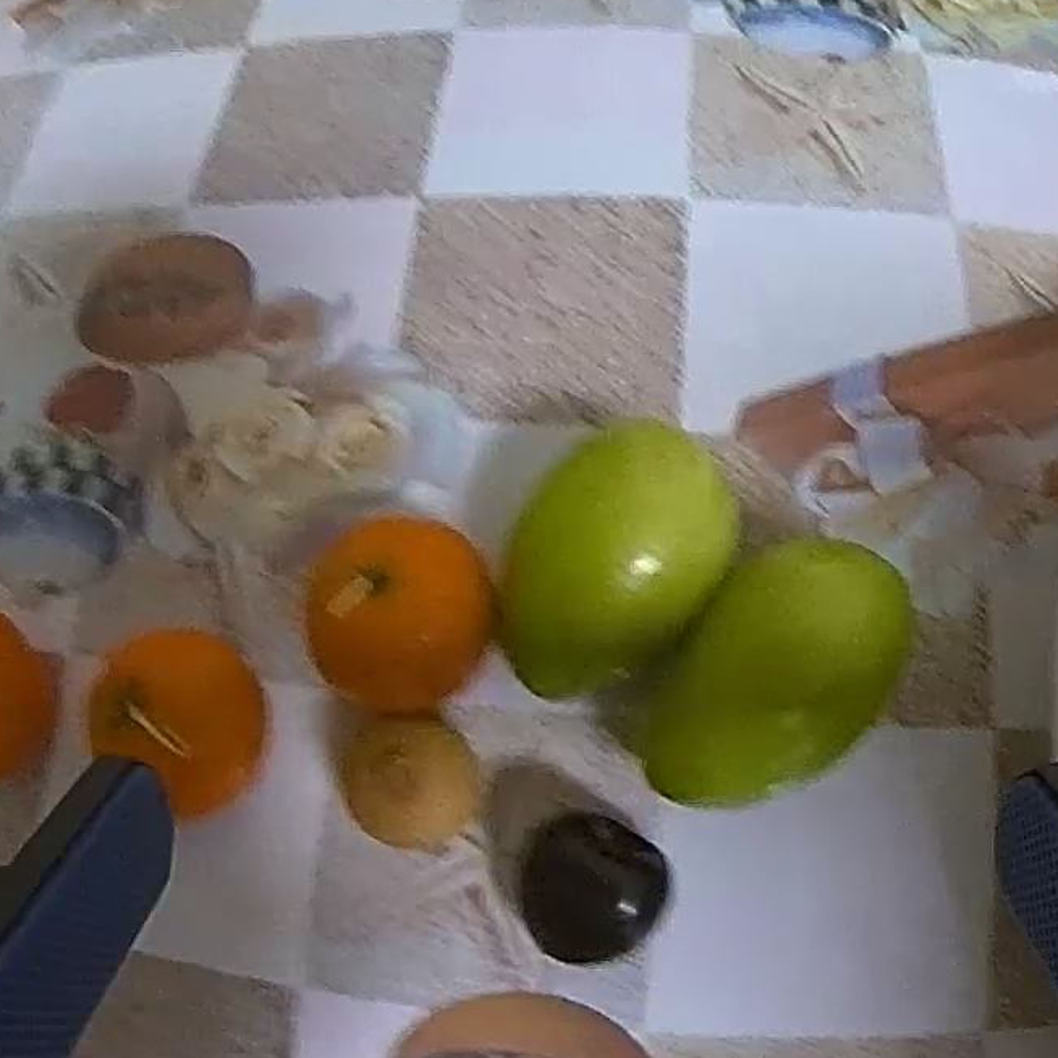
Vertical direction in the photo, the dark cherry to the orange seen at (400, 599): up.
To reach the dark cherry, the orange seen at (400, 599) would have to move horizontally in the image, toward the right.
